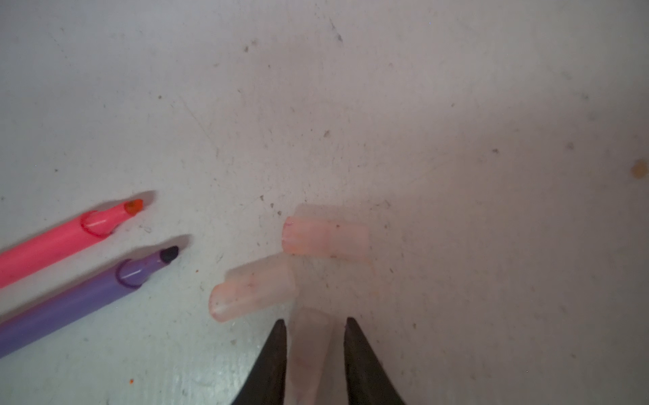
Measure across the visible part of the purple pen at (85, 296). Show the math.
Physical size: about 1.4 cm
Edges: (79, 283), (93, 311)
Apparent size = sqrt((93 - 79)^2 + (311 - 283)^2) = 31 px
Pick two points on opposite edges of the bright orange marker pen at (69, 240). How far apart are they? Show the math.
Physical size: about 1.5 cm
Edges: (61, 224), (75, 252)
Apparent size = sqrt((75 - 61)^2 + (252 - 224)^2) = 31 px
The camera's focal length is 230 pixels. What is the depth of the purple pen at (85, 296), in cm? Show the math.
Depth = focal length * physical size / apparent size = 230 * 1.4 / 31 = 10.4 cm
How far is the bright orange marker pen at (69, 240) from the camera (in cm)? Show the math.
Depth = focal length * physical size / apparent size = 230 * 1.5 / 31 = 11.1 cm
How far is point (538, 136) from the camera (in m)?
0.101
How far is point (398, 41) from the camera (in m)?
0.113
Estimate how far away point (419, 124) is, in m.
0.107
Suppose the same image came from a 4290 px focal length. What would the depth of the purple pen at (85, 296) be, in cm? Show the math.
Depth = focal length * physical size / apparent size = 4290 * 1.4 / 31 = 193.7 cm
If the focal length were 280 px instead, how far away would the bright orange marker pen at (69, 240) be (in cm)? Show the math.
Depth = focal length * physical size / apparent size = 280 * 1.5 / 31 = 13.5 cm
